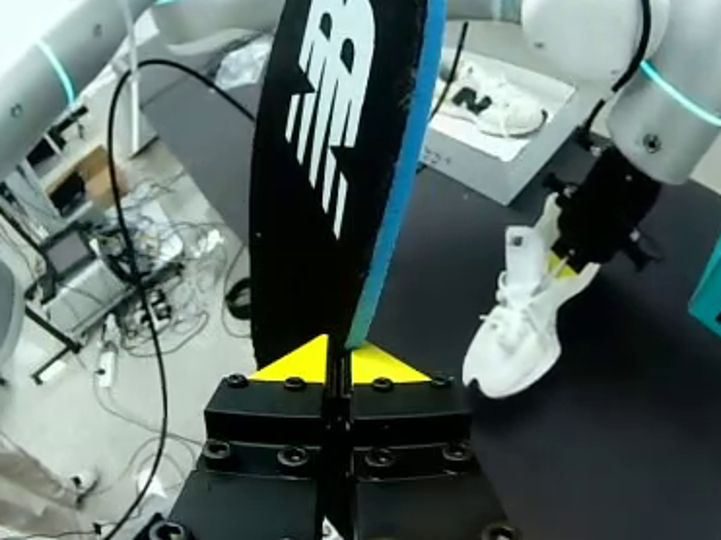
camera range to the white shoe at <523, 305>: 457 millimetres
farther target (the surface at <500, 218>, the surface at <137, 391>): The surface at <137, 391>
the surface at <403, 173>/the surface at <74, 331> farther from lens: The surface at <74, 331>
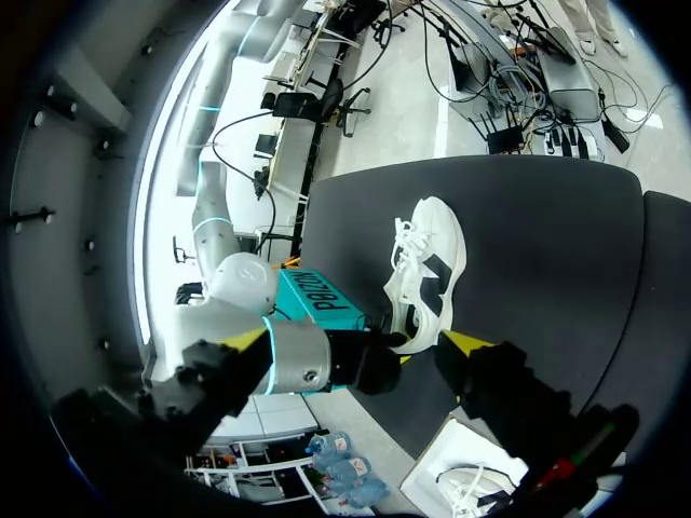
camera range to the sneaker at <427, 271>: 360 millimetres
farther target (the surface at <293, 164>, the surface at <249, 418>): The surface at <293, 164>
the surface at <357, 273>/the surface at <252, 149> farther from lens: The surface at <252, 149>
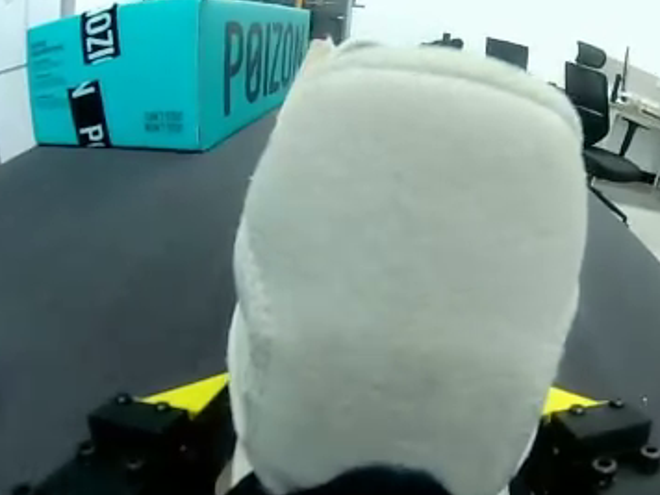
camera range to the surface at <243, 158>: 360 millimetres
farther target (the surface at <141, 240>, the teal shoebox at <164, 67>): The teal shoebox at <164, 67>
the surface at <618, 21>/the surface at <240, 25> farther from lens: The surface at <618, 21>
